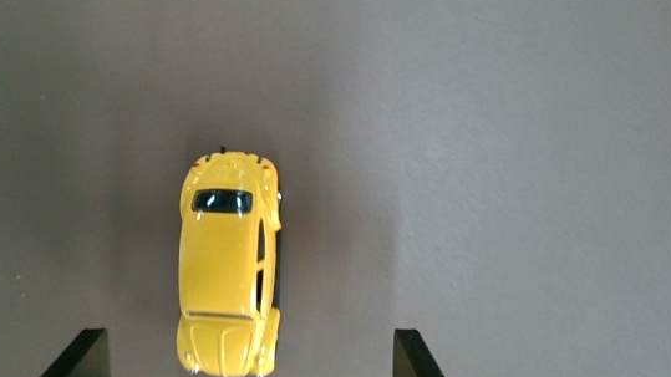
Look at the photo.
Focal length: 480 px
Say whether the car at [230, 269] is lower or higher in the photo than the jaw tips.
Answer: higher
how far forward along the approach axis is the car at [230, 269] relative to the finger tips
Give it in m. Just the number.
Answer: 0.038
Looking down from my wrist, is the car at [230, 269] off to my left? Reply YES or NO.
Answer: YES
